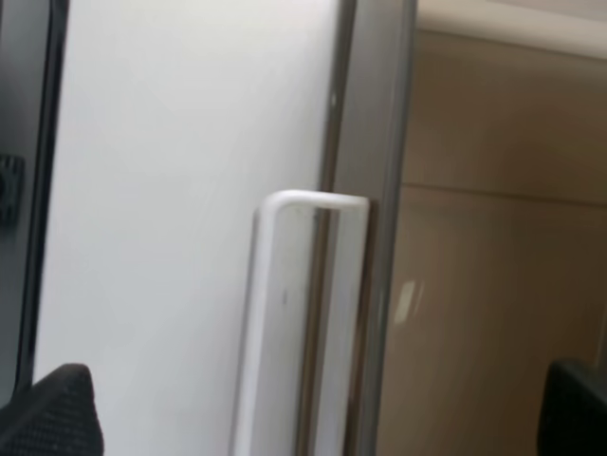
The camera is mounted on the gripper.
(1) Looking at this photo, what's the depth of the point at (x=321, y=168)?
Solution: about 25 cm
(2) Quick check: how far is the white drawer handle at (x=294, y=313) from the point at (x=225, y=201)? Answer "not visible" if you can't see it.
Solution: about 6 cm
